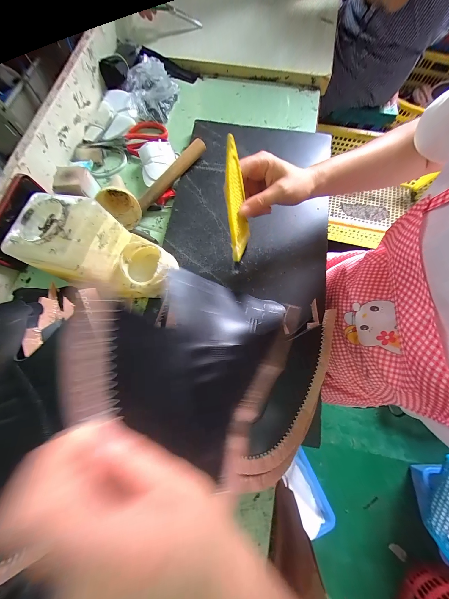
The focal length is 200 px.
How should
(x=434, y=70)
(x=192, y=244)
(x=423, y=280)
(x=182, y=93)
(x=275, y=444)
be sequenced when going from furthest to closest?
(x=434, y=70) > (x=182, y=93) > (x=192, y=244) > (x=275, y=444) > (x=423, y=280)

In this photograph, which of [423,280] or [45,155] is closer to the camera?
[423,280]

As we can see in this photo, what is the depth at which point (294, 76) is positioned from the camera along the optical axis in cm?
51.6

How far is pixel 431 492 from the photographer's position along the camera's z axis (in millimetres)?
733

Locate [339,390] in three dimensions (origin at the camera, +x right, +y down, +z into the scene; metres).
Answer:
(0.224, 0.176, 0.395)

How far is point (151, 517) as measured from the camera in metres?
0.10

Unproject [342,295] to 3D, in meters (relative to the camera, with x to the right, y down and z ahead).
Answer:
(0.208, -0.008, 0.358)

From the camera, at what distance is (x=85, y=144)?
1.473ft

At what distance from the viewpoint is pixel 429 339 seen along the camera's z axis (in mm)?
188

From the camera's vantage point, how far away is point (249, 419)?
254 mm

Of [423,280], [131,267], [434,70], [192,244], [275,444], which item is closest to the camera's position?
[423,280]

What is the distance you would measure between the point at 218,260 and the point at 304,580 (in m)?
0.47

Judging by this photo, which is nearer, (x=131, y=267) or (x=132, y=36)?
(x=131, y=267)

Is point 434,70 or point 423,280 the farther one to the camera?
point 434,70

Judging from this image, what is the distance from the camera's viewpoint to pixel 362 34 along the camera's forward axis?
689mm

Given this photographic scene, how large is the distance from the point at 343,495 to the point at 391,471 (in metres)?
0.24

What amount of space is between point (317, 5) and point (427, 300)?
0.93m

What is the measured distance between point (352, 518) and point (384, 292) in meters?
1.12

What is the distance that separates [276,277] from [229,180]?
0.606 ft

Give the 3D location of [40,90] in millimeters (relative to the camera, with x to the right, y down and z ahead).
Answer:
(-1051, -1194, 1164)

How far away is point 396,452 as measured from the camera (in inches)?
35.95

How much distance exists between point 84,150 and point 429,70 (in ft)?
6.62

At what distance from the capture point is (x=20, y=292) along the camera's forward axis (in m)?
0.35
